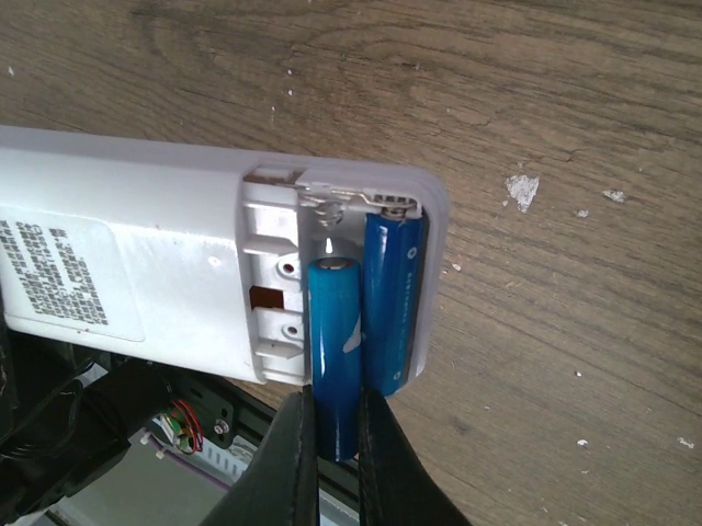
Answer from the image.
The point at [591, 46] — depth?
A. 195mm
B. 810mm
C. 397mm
A. 195mm
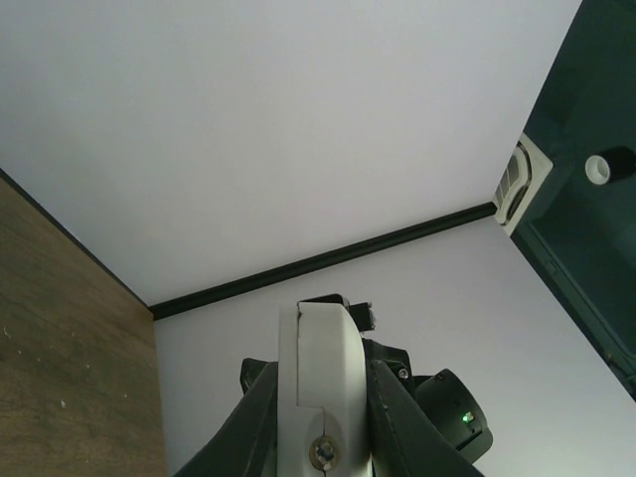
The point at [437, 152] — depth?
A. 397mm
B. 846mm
B. 846mm
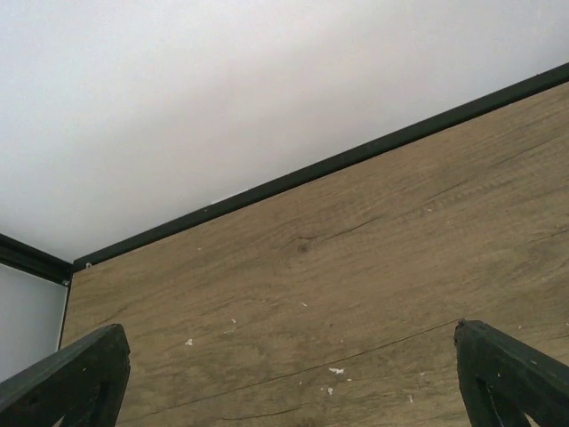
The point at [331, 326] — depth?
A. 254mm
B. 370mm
B. 370mm
